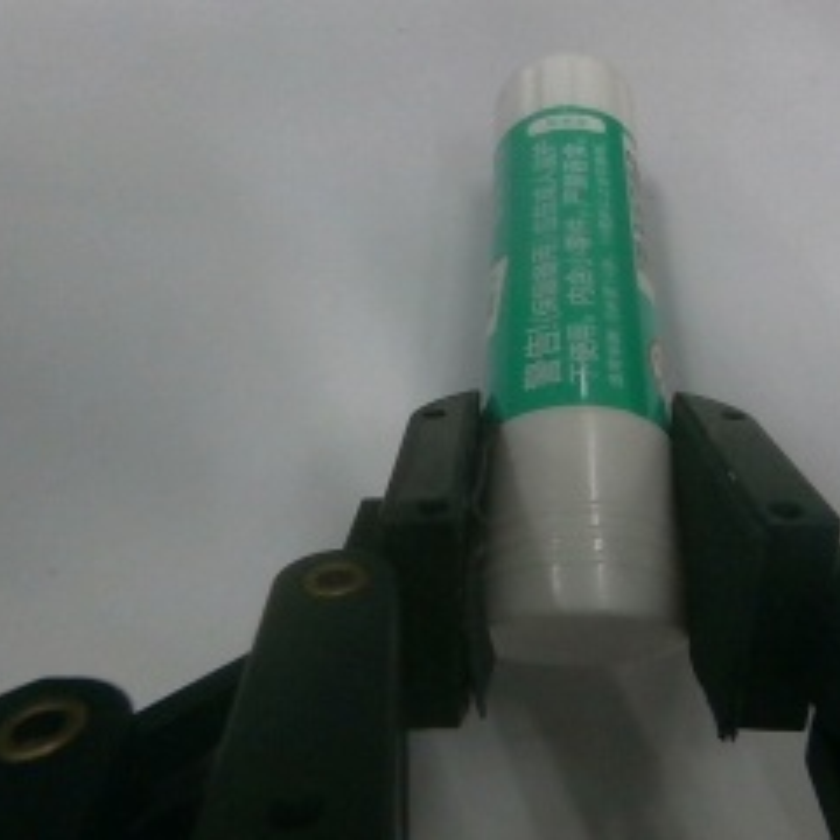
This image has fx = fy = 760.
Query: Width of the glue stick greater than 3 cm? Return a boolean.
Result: false
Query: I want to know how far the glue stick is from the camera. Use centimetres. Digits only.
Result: 7.4
